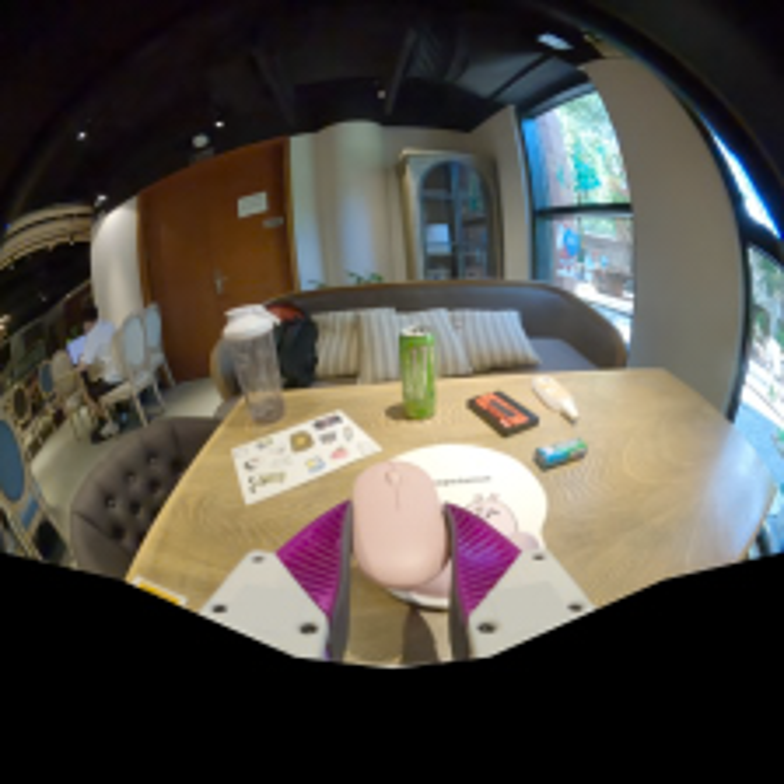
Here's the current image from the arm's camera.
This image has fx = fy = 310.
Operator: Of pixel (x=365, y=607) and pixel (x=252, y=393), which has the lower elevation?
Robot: Pixel (x=365, y=607).
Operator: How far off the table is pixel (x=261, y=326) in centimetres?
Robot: 18.0 centimeters.
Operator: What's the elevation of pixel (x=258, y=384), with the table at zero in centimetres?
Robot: 8.1 centimeters.
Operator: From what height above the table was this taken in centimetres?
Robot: 27.9 centimeters.
